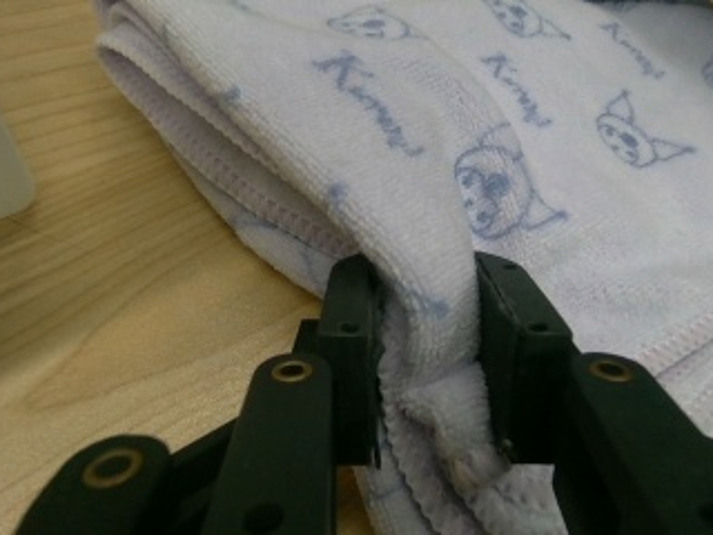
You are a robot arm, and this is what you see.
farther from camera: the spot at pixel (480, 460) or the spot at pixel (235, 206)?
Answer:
the spot at pixel (235, 206)
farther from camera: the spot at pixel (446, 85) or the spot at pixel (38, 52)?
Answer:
the spot at pixel (38, 52)
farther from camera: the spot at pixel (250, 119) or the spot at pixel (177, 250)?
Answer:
the spot at pixel (177, 250)
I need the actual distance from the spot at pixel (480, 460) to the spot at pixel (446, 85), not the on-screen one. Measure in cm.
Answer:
7.8 cm
